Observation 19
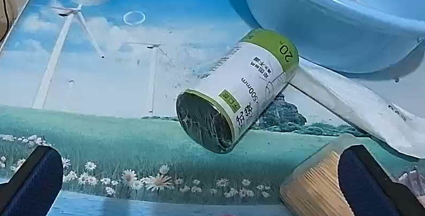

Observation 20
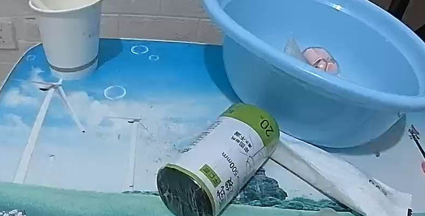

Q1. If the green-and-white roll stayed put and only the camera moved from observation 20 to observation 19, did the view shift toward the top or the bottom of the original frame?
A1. the bottom

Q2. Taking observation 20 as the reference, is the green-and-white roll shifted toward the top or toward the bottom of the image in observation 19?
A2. toward the top

